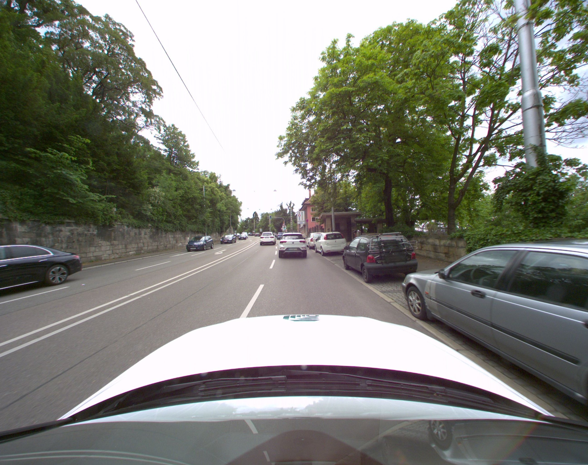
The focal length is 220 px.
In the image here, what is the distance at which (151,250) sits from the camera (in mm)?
19160

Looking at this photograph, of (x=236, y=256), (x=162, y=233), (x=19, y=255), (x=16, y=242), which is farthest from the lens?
(x=162, y=233)

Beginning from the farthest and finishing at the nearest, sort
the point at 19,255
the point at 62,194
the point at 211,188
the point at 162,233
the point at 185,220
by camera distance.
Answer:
the point at 211,188 → the point at 185,220 → the point at 162,233 → the point at 62,194 → the point at 19,255

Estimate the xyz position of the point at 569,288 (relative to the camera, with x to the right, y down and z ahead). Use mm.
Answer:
(2512, 527, 2035)

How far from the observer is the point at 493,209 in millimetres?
6247

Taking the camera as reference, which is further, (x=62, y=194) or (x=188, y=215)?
(x=188, y=215)

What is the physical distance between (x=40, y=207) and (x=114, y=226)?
4.54 metres

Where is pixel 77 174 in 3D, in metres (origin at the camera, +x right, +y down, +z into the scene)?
(-11.11, -2.82, 11.06)

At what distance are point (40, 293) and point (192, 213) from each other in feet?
72.7

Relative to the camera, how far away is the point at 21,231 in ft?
32.1

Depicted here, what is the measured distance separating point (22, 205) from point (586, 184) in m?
46.4

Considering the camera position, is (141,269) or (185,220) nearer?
(141,269)

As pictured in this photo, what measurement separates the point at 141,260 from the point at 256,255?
300 inches

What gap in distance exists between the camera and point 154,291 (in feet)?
20.1

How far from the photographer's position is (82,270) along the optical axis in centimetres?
840

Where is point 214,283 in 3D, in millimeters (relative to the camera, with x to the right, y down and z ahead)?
(-2665, 1634, 6989)

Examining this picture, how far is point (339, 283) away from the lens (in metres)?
6.66

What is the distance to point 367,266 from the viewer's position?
654 centimetres

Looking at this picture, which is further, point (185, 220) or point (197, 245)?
point (185, 220)

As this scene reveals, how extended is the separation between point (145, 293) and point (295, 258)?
328 inches

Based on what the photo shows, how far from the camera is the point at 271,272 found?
28.8 feet

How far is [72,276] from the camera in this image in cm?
800

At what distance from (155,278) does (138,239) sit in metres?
12.0
